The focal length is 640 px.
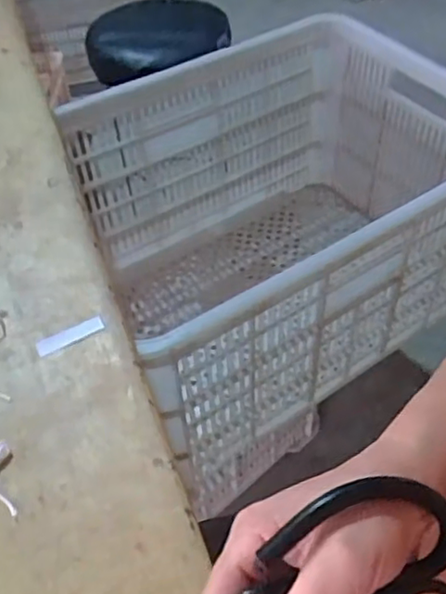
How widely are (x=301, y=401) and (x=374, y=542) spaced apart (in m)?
0.581

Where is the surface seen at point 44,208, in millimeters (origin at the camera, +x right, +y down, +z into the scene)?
(-149, -74, 547)

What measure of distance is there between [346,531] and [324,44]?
94.2cm

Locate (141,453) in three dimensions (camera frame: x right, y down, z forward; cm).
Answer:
(-4.9, 9.5, 38.8)

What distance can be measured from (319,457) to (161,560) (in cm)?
90.1

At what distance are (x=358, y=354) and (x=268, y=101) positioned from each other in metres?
0.447

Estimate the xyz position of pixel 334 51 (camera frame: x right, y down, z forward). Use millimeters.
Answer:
(186, -408, 1050)

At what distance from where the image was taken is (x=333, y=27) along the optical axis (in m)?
1.036

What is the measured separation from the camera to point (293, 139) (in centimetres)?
111.1

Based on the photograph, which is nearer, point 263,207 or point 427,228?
point 427,228

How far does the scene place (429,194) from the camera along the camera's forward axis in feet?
2.253

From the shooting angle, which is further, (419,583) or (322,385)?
(322,385)

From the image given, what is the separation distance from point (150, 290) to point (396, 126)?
477mm

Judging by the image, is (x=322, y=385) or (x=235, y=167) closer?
(x=322, y=385)

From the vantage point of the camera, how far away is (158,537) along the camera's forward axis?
34.9 cm

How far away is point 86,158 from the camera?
90.4cm

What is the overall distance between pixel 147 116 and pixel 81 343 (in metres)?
0.547

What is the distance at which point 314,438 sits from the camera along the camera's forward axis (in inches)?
47.56

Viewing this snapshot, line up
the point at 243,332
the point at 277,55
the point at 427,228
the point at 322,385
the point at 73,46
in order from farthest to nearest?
the point at 73,46 > the point at 277,55 > the point at 322,385 > the point at 427,228 > the point at 243,332

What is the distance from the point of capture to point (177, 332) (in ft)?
1.881

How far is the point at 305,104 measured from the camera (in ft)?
3.516

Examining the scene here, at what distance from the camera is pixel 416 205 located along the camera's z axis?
0.683 m

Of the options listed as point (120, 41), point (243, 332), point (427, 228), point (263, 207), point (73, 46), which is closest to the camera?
point (243, 332)
